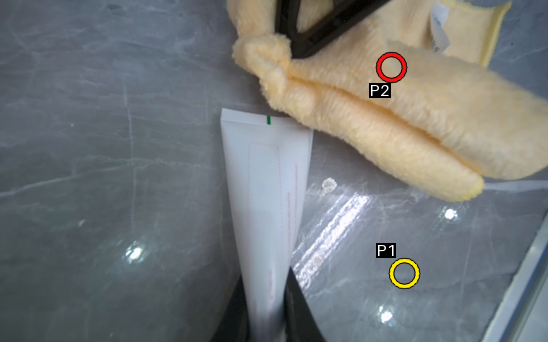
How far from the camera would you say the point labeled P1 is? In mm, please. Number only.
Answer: 107
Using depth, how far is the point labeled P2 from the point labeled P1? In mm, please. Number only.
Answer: 102
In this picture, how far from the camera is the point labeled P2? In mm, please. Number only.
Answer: 76
